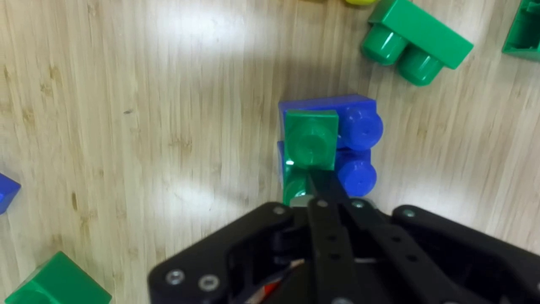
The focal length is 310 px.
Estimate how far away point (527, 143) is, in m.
0.262
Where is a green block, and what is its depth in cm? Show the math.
Location: (407, 35)
Opposite edges: (370, 16), (444, 66)
Apparent size = sqrt((444 - 370)^2 + (66 - 16)^2) = 89 px
Actual size ≈ 6.1 cm
Depth = focal length * actual size / apparent size = 310 * 6.1 / 89 = 21.2 cm
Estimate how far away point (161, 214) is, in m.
0.264
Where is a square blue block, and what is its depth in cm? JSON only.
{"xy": [355, 107], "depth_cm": 19.1}
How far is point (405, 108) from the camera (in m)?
0.248
